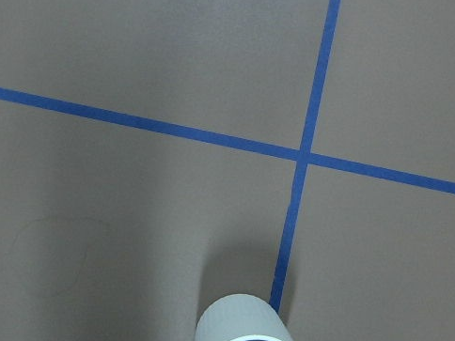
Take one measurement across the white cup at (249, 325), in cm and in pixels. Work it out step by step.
Physical size ≈ 7.0 cm
Endpoints: (197, 325), (284, 325)
Apparent size = 284 − 197 = 87 px
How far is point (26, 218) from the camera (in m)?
0.368
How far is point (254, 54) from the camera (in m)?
0.388
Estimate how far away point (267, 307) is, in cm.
35.7
